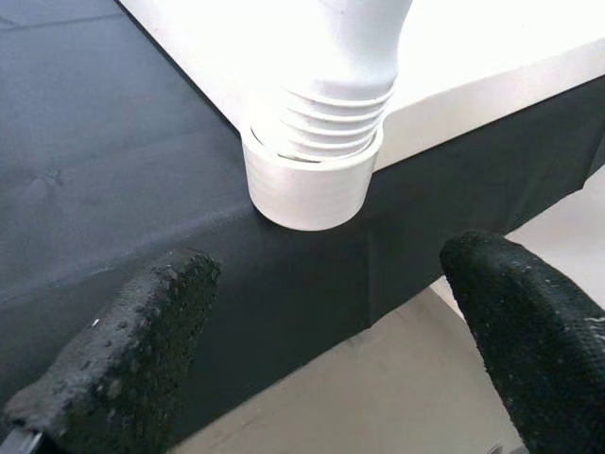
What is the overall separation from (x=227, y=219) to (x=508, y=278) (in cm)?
12.0

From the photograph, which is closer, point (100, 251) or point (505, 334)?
point (505, 334)

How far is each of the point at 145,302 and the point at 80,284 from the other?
0.315 ft

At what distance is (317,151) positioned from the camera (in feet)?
0.44

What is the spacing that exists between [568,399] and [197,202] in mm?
149

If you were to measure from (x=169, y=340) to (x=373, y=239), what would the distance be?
0.15m

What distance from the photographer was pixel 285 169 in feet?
0.45

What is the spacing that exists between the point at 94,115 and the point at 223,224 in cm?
11.6

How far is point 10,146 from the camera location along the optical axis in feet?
0.64

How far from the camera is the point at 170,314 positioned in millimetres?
73

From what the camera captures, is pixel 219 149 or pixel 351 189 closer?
pixel 351 189

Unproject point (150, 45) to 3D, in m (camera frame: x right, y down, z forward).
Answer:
(-0.115, -0.131, 0.282)

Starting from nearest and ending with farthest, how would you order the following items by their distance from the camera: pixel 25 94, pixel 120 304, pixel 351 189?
pixel 120 304, pixel 351 189, pixel 25 94

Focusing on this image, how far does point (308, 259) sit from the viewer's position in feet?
0.61

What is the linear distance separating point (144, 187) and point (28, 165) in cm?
6.1

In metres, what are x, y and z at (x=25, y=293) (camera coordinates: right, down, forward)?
(-0.102, 0.025, 0.139)

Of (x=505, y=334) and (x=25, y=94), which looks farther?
(x=25, y=94)

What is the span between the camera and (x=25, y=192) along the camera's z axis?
0.568ft

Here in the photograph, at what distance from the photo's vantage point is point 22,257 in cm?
14.9

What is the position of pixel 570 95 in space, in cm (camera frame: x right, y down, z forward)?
(17.7, -8.7, 25.8)

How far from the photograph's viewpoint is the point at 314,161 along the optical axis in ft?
0.45

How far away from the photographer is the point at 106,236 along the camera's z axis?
15.9 cm

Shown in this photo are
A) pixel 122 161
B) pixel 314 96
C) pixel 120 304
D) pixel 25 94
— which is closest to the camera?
pixel 120 304
